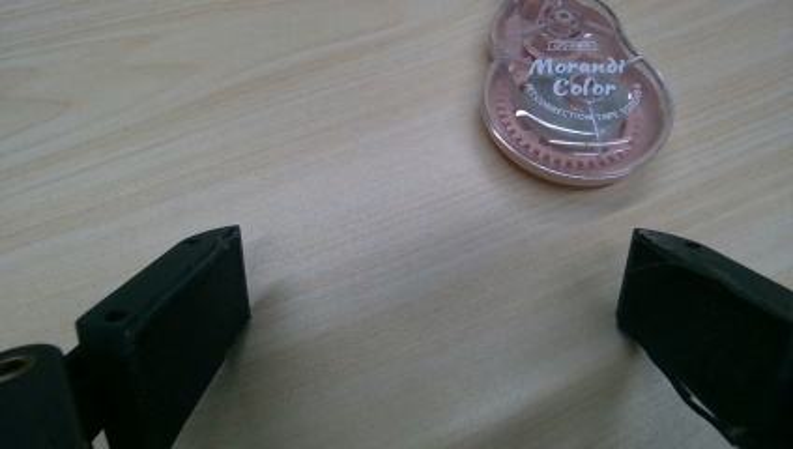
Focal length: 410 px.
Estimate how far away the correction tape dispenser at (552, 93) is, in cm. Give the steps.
Actual size: about 5.3 cm
Opposite edges: (485, 93), (666, 93)
Size in pixels = 666 - 485 = 181 px
Depth = focal length * actual size / size in pixels = 410 * 5.3 / 181 = 12.0 cm
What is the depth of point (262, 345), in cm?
9.7
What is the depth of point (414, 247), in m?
0.11
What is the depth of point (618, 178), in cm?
11.1
